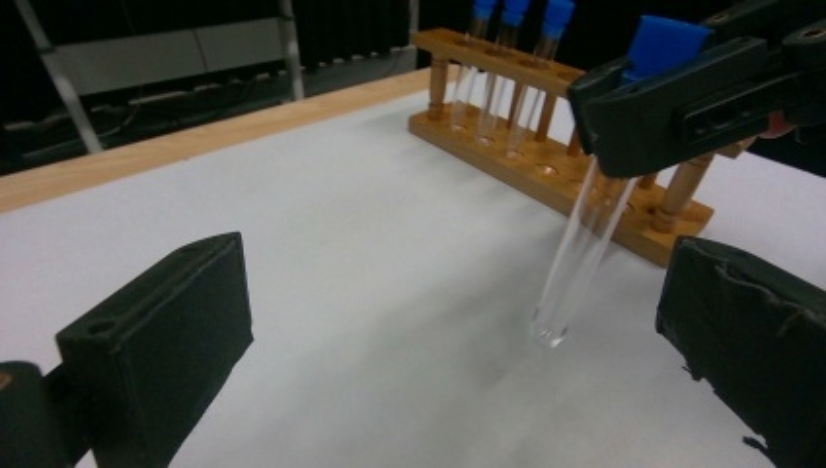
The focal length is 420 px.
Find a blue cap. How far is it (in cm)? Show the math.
Pixel: (669, 39)
Edges: (632, 45), (691, 58)
Size in the image = √((691 - 632)² + (58 - 45)²) = 60 px
Physical size ≈ 1.5 cm
Depth = focal length × physical size / size in the image = 420 × 1.5 / 60 = 10.5 cm
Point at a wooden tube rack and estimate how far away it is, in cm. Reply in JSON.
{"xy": [542, 172], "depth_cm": 32.0}
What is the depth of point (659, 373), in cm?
20.5
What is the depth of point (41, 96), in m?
1.602
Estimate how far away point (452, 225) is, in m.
0.287
